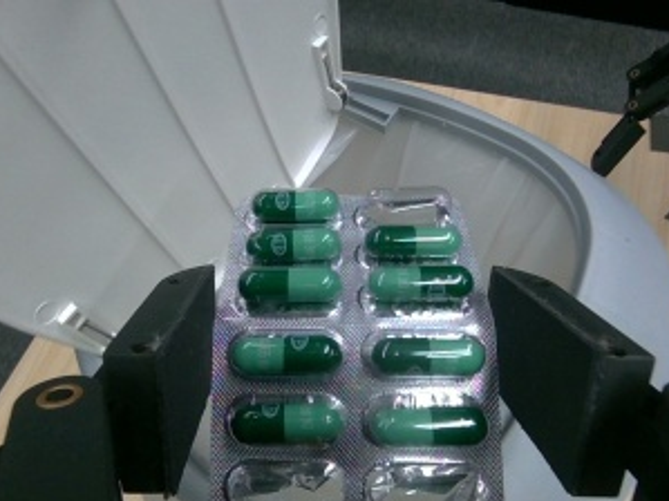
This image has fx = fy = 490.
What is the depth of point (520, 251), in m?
0.223
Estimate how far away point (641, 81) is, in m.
0.325
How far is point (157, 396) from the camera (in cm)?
6.7
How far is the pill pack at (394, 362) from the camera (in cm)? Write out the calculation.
True span: about 5.0 cm
Edge pixels: (213, 362), (495, 362)
Span in pixels = 495 - 213 = 282 px
Distance from the camera = focal length * true span / span in pixels = 490 * 5.0 / 282 = 8.7 cm
